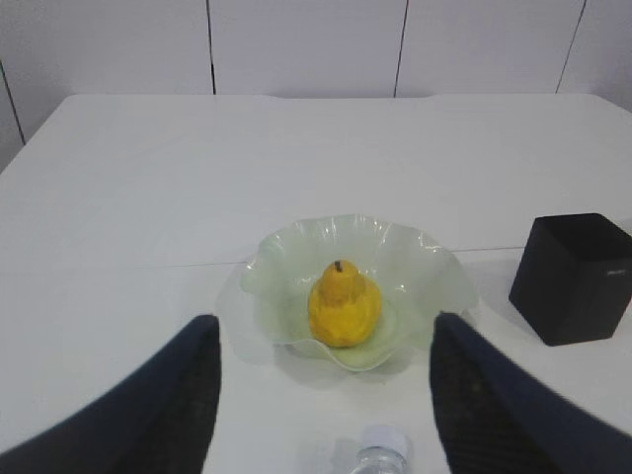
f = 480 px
Of the gripper's right or left sides in the wrist camera view, which one has the bottle located at [382, 453]?
right

To bring the bottle located at [382, 453] and the gripper together by moving only the gripper, which way should it go in the camera view: left or right?
right

Calling sorted(objects, key=lambda o: o.y) on pixel coordinates with y pointing down, which is first, the bottle located at [382, 453] or the yellow pear?
the yellow pear

